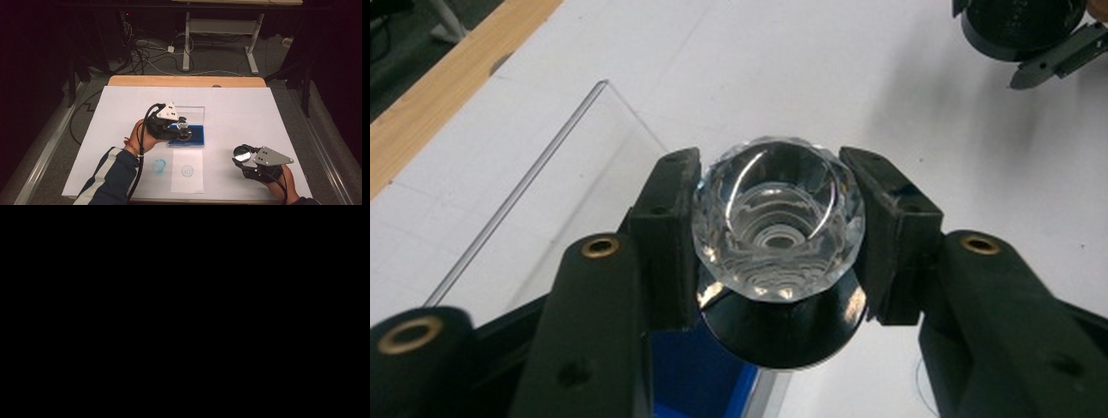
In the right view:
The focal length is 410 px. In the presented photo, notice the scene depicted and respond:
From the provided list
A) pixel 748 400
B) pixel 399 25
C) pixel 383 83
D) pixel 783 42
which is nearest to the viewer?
pixel 748 400

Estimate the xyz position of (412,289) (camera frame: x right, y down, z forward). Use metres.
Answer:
(-0.211, 0.052, 0.268)

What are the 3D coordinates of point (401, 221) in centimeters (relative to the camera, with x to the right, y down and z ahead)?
(-24.2, 0.9, 29.7)

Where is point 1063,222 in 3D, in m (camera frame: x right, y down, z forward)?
(0.197, 0.009, 0.241)

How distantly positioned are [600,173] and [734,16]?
19.4 cm

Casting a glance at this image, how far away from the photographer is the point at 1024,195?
0.829 feet

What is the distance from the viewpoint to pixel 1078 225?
0.785 ft

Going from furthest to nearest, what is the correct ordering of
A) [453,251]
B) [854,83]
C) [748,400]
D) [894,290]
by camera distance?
[854,83] → [453,251] → [748,400] → [894,290]

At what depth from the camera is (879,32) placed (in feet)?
1.115

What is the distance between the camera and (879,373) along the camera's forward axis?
21.1cm

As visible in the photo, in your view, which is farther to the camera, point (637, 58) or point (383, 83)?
point (383, 83)

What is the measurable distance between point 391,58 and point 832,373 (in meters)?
2.056

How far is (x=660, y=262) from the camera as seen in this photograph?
0.269ft

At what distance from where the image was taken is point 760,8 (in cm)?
37.3

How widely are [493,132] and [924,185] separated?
0.329 m

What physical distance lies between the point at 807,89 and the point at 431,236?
29.2cm

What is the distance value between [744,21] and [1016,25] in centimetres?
22.7

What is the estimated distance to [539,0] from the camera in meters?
0.433

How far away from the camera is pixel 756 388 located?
0.682ft

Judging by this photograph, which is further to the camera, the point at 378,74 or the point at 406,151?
the point at 378,74

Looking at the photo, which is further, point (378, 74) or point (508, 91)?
point (378, 74)

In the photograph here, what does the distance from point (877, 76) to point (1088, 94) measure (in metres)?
0.147

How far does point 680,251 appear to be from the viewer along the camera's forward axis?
3.22 inches
